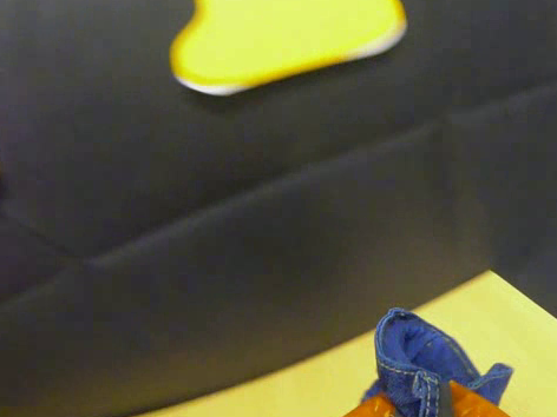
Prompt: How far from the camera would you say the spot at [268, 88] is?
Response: 25.8 centimetres

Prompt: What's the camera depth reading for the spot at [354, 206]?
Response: 30.3 centimetres

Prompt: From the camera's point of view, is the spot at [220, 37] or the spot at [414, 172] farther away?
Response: the spot at [414, 172]

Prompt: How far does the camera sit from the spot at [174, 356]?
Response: 35.3 centimetres

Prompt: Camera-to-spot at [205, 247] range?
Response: 30.6 centimetres

